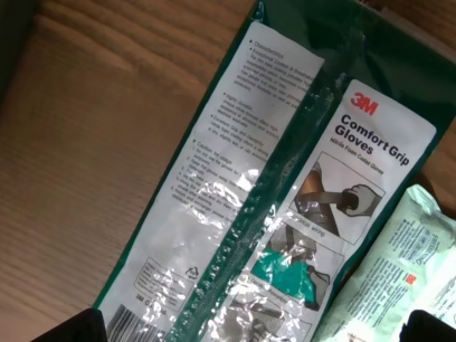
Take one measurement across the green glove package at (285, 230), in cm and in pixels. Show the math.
Physical size ≈ 12.9 cm
Edges: (172, 159), (349, 270)
Apparent size = √((349 − 172)² + (270 − 159)²) = 209 px
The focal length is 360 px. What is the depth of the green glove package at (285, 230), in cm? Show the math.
Distance = focal length × physical size ÷ apparent size = 360 × 12.9 ÷ 209 = 22.2 cm
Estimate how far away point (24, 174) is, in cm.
24.1
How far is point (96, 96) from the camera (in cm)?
23.3
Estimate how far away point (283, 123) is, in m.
0.214
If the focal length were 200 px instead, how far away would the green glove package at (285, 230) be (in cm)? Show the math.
Distance = focal length × physical size ÷ apparent size = 200 × 12.9 ÷ 209 = 12.3 cm
